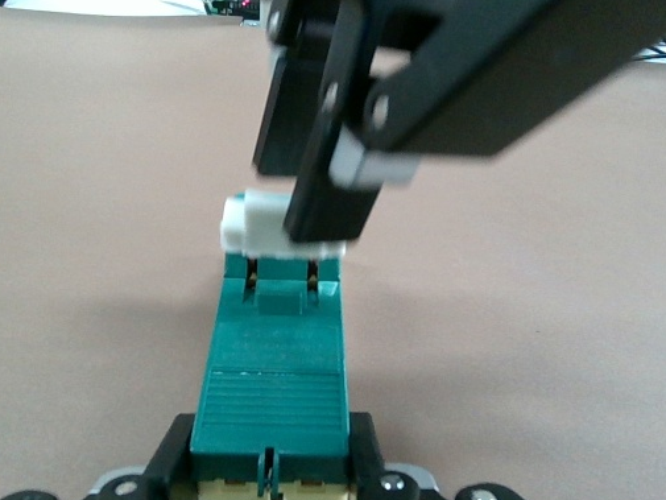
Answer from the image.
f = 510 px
the depth at point (216, 132)? I need it in metres. 0.336 m
Which has the larger depth value, point (25, 260) or point (71, 82)? Point (71, 82)
How far back from the lens is point (661, 338)? I need it in metres. 0.225 m
Does point (429, 136) lie farther from the camera than point (29, 136)? No
How far do you reckon point (661, 338) is from point (429, 136)? I need it in metres. 0.186 m
What's the range from the camera to point (137, 207)? I need it in metres. 0.260 m
how far point (71, 82) from point (29, 136)
I need it in metres. 0.092 m
